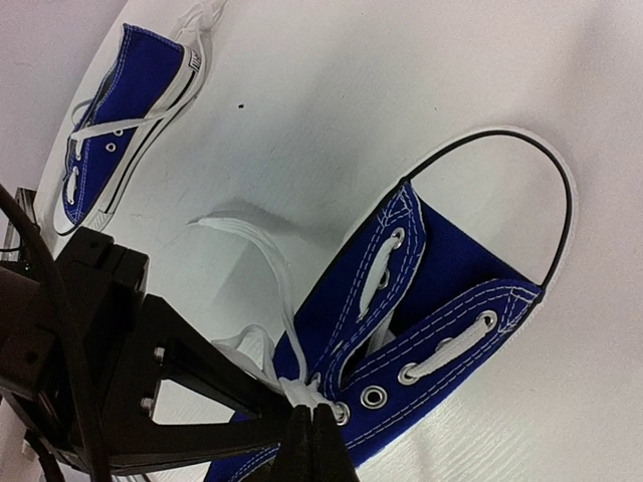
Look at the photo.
The lateral offset of the blue shoe near [155, 77] from the gripper fingertips is 5.2 in left.
In the gripper's frame, the blue shoe near [155, 77] sits relative to its pointing line, up or down, at 3.9 in up.
The approach-axis offset between the TCP and the blue shoe near [155, 77] is 8.4 in.
